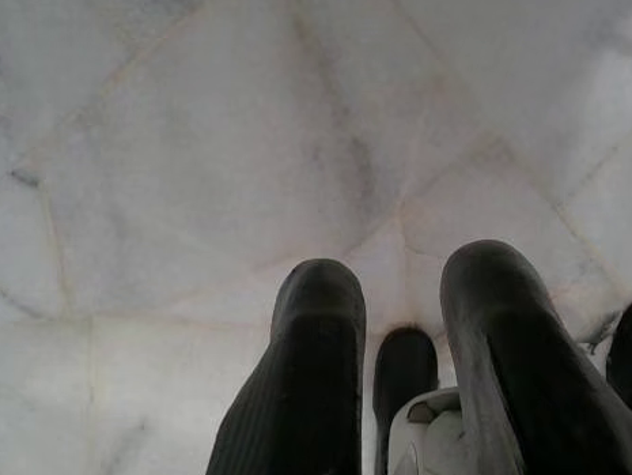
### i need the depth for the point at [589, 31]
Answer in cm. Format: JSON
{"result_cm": 60}

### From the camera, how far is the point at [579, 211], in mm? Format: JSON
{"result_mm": 611}

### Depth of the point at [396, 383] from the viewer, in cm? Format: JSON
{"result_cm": 60}

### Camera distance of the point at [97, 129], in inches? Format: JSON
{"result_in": 25}

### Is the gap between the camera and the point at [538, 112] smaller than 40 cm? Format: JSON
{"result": false}

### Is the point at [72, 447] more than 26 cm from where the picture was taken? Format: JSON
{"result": true}

